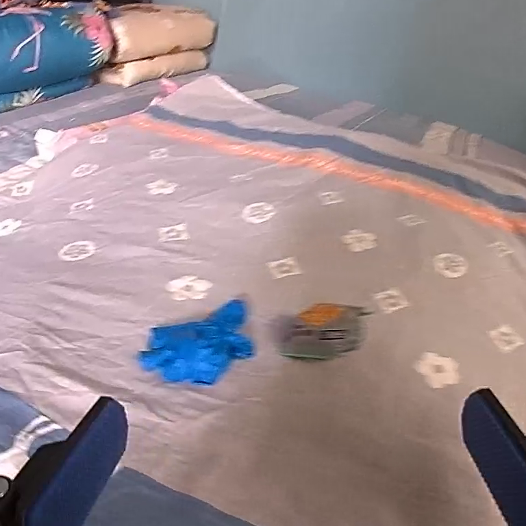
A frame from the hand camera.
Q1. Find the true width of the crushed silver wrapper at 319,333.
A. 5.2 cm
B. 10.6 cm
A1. A. 5.2 cm

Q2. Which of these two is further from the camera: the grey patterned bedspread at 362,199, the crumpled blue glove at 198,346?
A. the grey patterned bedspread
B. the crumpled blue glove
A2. A. the grey patterned bedspread

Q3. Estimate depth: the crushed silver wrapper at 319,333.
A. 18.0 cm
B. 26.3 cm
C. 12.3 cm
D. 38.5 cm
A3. D. 38.5 cm

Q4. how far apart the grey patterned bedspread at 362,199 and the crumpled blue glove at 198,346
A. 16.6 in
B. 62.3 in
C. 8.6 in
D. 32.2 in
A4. A. 16.6 in

